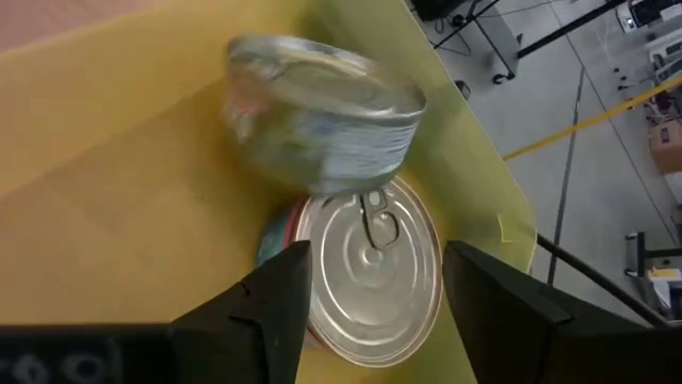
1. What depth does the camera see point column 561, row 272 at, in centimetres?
214.8cm.
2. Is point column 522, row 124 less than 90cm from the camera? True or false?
False.
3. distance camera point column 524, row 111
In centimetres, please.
232.2cm.
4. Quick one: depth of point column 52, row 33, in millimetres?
137mm.
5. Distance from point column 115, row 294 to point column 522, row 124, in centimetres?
251.4cm.
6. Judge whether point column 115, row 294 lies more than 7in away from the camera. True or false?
False.
